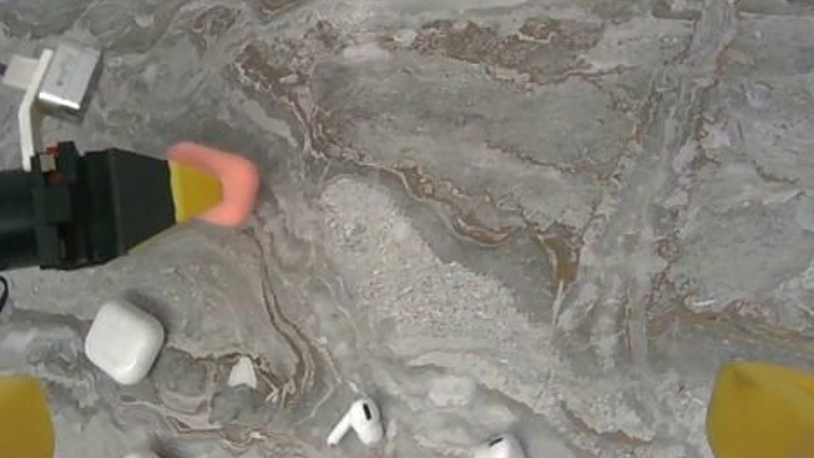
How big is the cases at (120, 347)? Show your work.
True size ≈ 4.4 cm
Opposite edges: (107, 374), (140, 309)
Size in the image = √((140 - 107)² + (374 - 309)²) = 73 px
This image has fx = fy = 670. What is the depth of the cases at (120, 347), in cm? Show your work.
Depth = focal length × true size / size in the image = 670 × 4.4 / 73 = 40.4 cm
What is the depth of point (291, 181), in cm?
44.0
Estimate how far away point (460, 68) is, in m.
0.41
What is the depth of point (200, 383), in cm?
40.9
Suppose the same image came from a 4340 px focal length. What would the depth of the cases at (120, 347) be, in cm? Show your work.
Depth = focal length × true size / size in the image = 4340 × 4.4 / 73 = 261.6 cm
